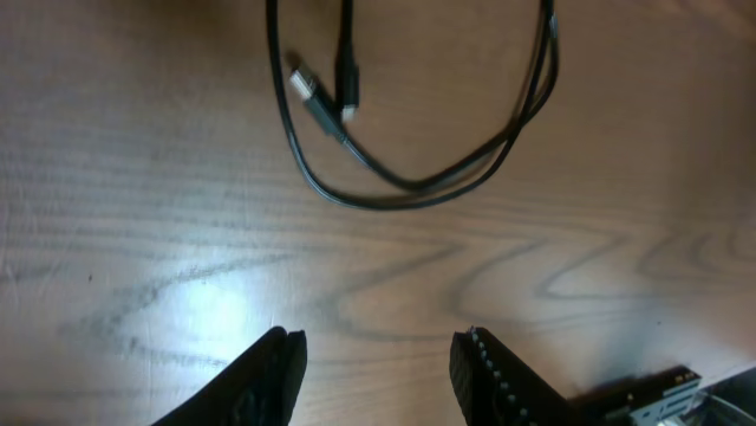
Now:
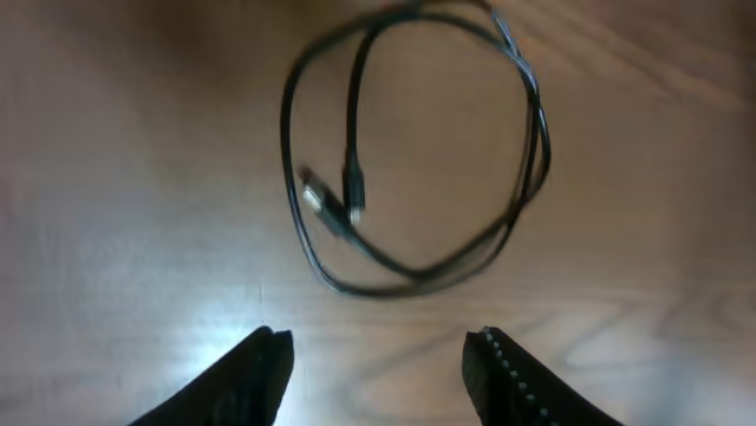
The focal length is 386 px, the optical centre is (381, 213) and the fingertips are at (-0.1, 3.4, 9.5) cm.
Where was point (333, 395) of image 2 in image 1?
[319, 305]
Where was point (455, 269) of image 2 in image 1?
[450, 183]
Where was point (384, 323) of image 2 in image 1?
[374, 235]
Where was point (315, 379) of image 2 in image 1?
[302, 288]
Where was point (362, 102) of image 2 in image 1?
out of view
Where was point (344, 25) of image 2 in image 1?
out of view
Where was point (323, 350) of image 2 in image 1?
[310, 259]
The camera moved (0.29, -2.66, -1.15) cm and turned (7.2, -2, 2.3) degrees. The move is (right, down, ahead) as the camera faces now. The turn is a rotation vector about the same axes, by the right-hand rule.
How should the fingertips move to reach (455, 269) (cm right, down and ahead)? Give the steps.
Same point in image 1: (450, 183)
Lens distortion: small
Corrected for the turn = (450, 183) rotated by (-7.2, 2, -2.3) degrees = (464, 229)
Disparity in y = 229 - 269 = -40 px
Pixels from centre = 229 - 213 = 16 px
Depth = (focal length * move down - pixels from centre * move ahead) / disparity = (386 * (-2.66) - 16 * (-1.15)) / (-40) = (-1026.76 - (-18.4)) / (-40) = -1008.36 / (-40) = 25.2 cm
Right of the camera = (x - centre x) * depth / focal length = (455 - 381) * 25.2 / 386 = 4.8 cm
Down from the camera = (y - centre y) * depth / focal length = (269 - 213) * 25.2 / 386 = 3.7 cm
Offset = (right, down, depth) - fingertips = (4.8, 3.7, 25.2) - (-0.1, 3.4, 9.5) = (4.9, 0.3, 15.7) cm
Is that point where the fingertips would close? no
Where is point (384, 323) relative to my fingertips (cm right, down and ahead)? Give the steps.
Same point in image 1: (374, 235)
Lens distortion: small
Corrected for the turn = (374, 235) rotated by (-7.2, 2, -2.3) degrees = (389, 284)
Disparity in y = 284 - 323 = -39 px
Pixels from centre = 284 - 213 = 71 px
Depth = (focal length * move down - pixels from centre * move ahead) / disparity = (386 * (-2.66) - 71 * (-1.15)) / (-39) = (-1026.76 - (-81.65)) / (-39) = -945.11 / (-39) = 24.2 cm
Right of the camera = (x - centre x) * depth / focal length = (384 - 381) * 24.2 / 386 = 0.2 cm
Down from the camera = (y - centre y) * depth / focal length = (323 - 213) * 24.2 / 386 = 6.9 cm
Offset = (right, down, depth) - fingertips = (0.2, 6.9, 24.2) - (-0.1, 3.4, 9.5) = (0.3, 3.5, 14.7) cm
Is that point where the fingertips would close? no
